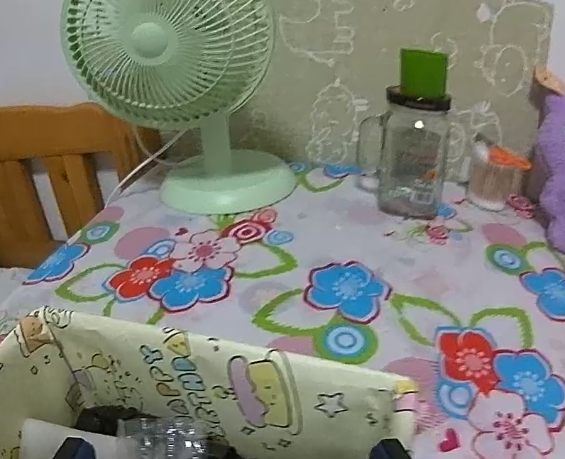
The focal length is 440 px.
The front-to-back separation from the spot at 412,428 back to the spot at 15,276 is 16 in.
The camera sees the spot at 324,345 at a depth of 12 in.
Going straight from the spot at 502,45 to the spot at 319,401 covers 21 in.
